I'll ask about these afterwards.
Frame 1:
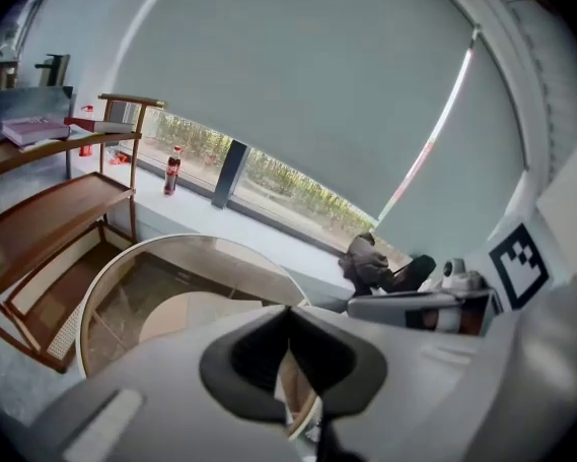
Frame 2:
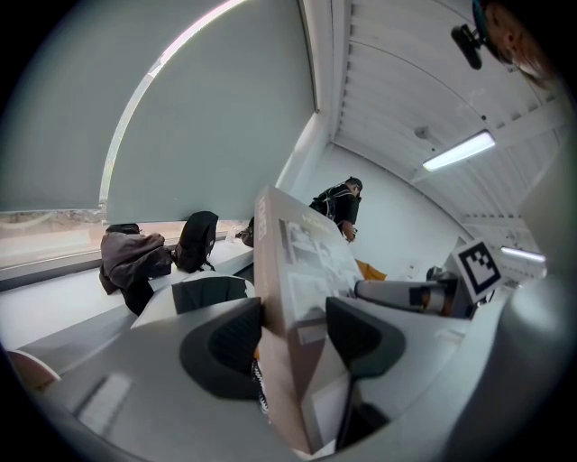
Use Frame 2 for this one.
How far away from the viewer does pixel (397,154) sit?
2.114m
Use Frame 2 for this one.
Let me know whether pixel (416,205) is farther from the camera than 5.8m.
no
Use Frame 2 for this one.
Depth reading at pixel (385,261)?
2.639m
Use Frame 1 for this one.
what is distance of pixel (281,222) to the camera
0.918m
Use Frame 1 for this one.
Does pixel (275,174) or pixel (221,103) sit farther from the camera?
pixel (275,174)
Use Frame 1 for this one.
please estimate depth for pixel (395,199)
0.766m
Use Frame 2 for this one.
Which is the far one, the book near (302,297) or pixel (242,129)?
pixel (242,129)
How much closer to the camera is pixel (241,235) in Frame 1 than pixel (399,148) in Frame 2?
1.205m
